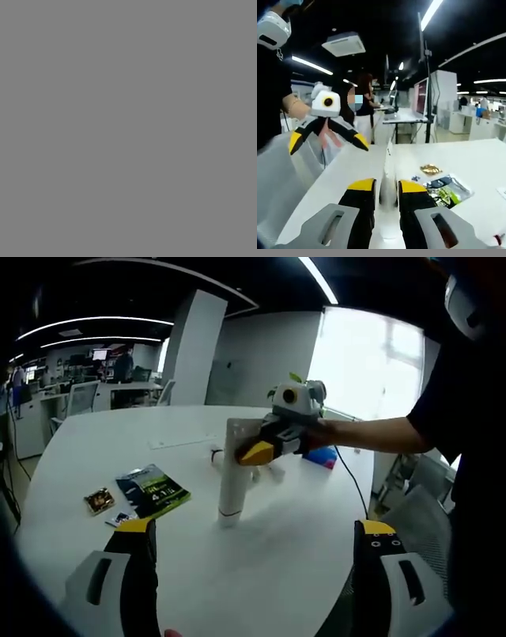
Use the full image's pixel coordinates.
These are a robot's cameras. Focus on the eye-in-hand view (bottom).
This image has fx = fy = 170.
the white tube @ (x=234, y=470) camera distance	0.22 m
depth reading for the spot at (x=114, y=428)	0.50 m
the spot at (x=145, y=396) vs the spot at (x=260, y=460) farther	the spot at (x=145, y=396)
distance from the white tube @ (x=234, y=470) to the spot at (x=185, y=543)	0.14 m
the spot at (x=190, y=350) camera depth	2.41 m
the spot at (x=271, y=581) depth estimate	0.18 m
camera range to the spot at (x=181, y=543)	0.21 m
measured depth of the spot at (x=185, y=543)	0.21 m
